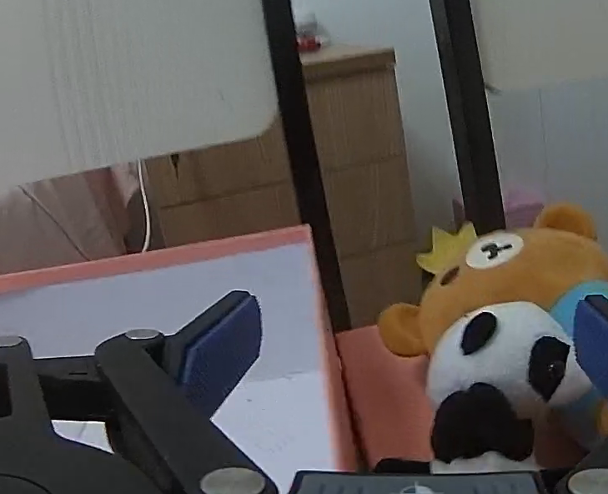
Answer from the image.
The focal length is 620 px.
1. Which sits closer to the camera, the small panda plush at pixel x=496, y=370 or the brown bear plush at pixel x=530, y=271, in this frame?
the small panda plush
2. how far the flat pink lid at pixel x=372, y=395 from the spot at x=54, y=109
12 inches
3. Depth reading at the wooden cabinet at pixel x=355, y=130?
37 inches
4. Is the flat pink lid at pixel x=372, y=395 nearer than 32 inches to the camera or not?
yes
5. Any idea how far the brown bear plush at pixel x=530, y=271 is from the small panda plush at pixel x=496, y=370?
4 inches
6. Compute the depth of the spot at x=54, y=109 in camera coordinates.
18 inches
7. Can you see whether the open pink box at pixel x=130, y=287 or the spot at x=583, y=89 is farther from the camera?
the spot at x=583, y=89
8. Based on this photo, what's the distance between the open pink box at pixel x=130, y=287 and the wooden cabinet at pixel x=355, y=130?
22 inches
